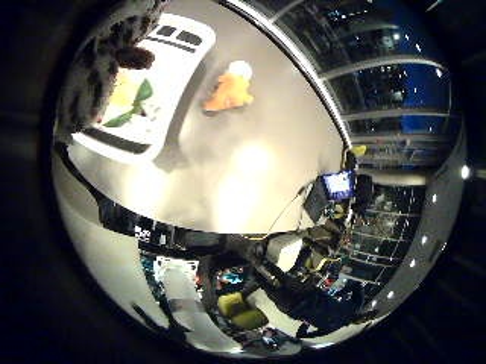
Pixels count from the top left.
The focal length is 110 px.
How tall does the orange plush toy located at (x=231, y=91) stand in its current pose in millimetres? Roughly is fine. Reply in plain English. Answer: It stands 90 millimeters high.
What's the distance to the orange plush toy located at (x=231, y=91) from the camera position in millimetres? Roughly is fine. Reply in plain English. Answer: Roughly 284 millimeters.
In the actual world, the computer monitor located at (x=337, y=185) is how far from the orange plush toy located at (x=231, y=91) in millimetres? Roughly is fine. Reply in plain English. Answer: Straight line: 899 millimeters.
